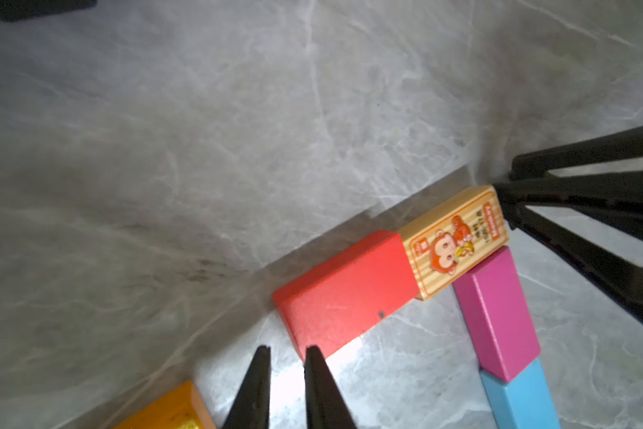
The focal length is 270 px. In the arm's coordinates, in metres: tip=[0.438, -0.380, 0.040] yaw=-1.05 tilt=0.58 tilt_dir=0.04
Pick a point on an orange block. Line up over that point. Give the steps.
Orange block: pixel (157, 422)
Spot straight below the gripper: (271, 336)
Offset right in the picture ≈ -0.044 m
Offset up in the picture ≈ -0.018 m
Picture right, in the arm's axes = (cos(yaw), sin(yaw)) = (cos(-1.05), sin(-1.05)) = (0.498, -0.867)
Picture up, in the arm's axes = (-sin(yaw), cos(yaw)) = (0.867, 0.498)
Move = offset right · picture right + offset up · picture up = -0.044 · (0.498, -0.867) + (-0.018) · (0.867, 0.498) = (-0.038, 0.029) m
New position = tip + move = (0.438, -0.380) + (-0.038, 0.029) = (0.400, -0.351) m
Length of the move = √((-0.038)² + 0.029²) = 0.048 m
Lined up to begin with (within 0.02 m)? 0.048 ≥ 0.02, so no
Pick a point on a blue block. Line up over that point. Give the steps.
Blue block: pixel (522, 406)
Spot straight below the gripper: (271, 336)
Offset right in the picture ≈ 0.133 m
Offset up in the picture ≈ -0.045 m
Picture right, in the arm's axes = (cos(yaw), sin(yaw)) = (cos(-1.05), sin(-1.05)) = (0.498, -0.867)
Picture up, in the arm's axes = (-sin(yaw), cos(yaw)) = (0.867, 0.498)
Move = offset right · picture right + offset up · picture up = 0.133 · (0.498, -0.867) + (-0.045) · (0.867, 0.498) = (0.027, -0.138) m
New position = tip + move = (0.438, -0.380) + (0.027, -0.138) = (0.465, -0.518) m
Length of the move = √(0.027² + (-0.138)²) = 0.141 m
Lined up to begin with (within 0.02 m)? 0.141 ≥ 0.02, so no
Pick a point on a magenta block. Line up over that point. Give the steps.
Magenta block: pixel (496, 311)
Spot straight below the gripper: (271, 336)
Offset right in the picture ≈ 0.112 m
Offset up in the picture ≈ 0.005 m
Picture right, in the arm's axes = (cos(yaw), sin(yaw)) = (cos(-1.05), sin(-1.05)) = (0.498, -0.867)
Picture up, in the arm's axes = (-sin(yaw), cos(yaw)) = (0.867, 0.498)
Move = offset right · picture right + offset up · picture up = 0.112 · (0.498, -0.867) + 0.005 · (0.867, 0.498) = (0.060, -0.095) m
New position = tip + move = (0.438, -0.380) + (0.060, -0.095) = (0.498, -0.475) m
Length of the move = √(0.060² + (-0.095)²) = 0.112 m
Lined up to begin with (within 0.02 m)? 0.112 ≥ 0.02, so no
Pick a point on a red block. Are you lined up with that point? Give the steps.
Red block: pixel (345, 295)
Spot straight below the gripper: (271, 336)
Offset right in the picture ≈ 0.028 m
Offset up in the picture ≈ 0.019 m
Picture right, in the arm's axes = (cos(yaw), sin(yaw)) = (cos(-1.05), sin(-1.05)) = (0.498, -0.867)
Picture up, in the arm's axes = (-sin(yaw), cos(yaw)) = (0.867, 0.498)
Move = offset right · picture right + offset up · picture up = 0.028 · (0.498, -0.867) + 0.019 · (0.867, 0.498) = (0.030, -0.015) m
New position = tip + move = (0.438, -0.380) + (0.030, -0.015) = (0.468, -0.395) m
Length of the move = √(0.030² + (-0.015)²) = 0.034 m
Lined up (within 0.02 m)? 0.034 ≥ 0.02, so no
